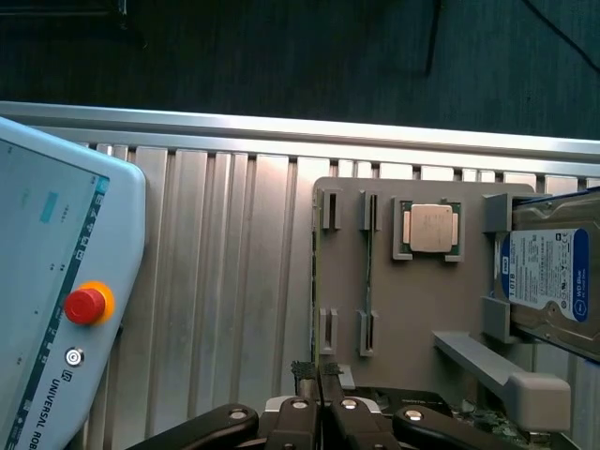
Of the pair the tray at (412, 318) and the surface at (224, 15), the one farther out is the surface at (224, 15).
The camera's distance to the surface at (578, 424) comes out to 13.6 inches.
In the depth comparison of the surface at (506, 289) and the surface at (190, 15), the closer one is the surface at (506, 289).
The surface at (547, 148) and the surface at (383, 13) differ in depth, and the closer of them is the surface at (547, 148).
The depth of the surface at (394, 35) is 48.8 inches.
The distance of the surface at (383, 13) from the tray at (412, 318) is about 48.4 inches.
